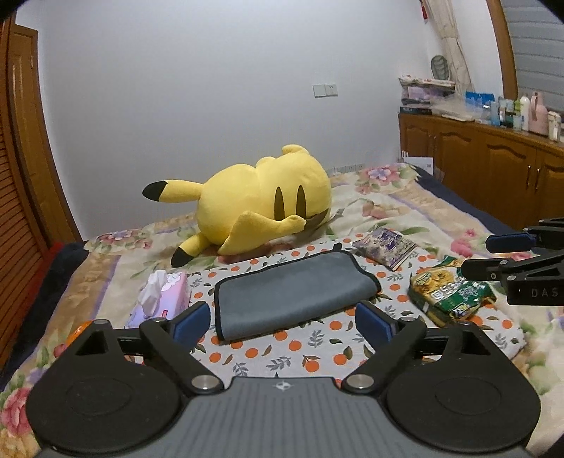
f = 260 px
Q1. Tell me which of the green packet at (451, 292) and the grey towel at (293, 292) sits nearer to the lens.
A1. The green packet

Q2. Any idea how far the purple snack bag at (386, 247) is from the grey towel at (293, 292) in cm? Roughly is fine.
A2. 24cm

Q3. What depth would a depth sensor at the camera report for the big yellow plush toy at (261, 204) in cm? Roughly is fine.
A3. 68cm

Q4. How much distance lies between the pink tissue box at (159, 299) and the orange-dotted cloth at (303, 352), point to point in cm? Roughly is fine.
A4. 27cm

